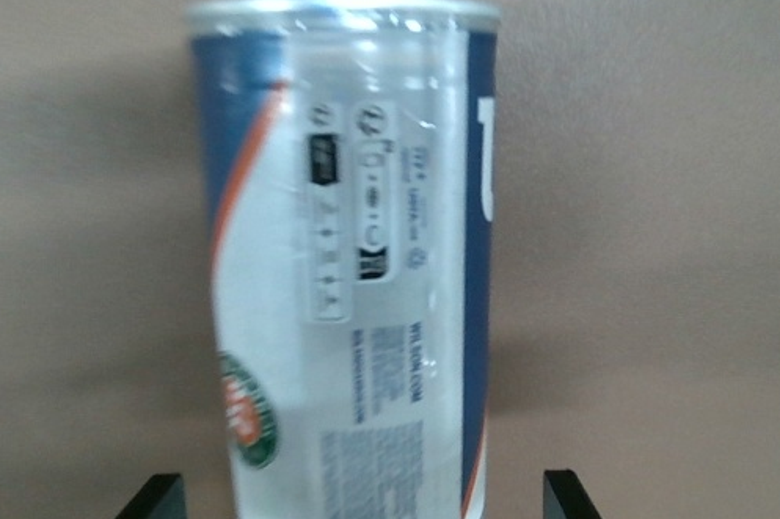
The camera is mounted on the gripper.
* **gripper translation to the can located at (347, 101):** left by 1 millimetre, up by 96 millimetres and back by 33 millimetres
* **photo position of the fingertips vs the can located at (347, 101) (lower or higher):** lower
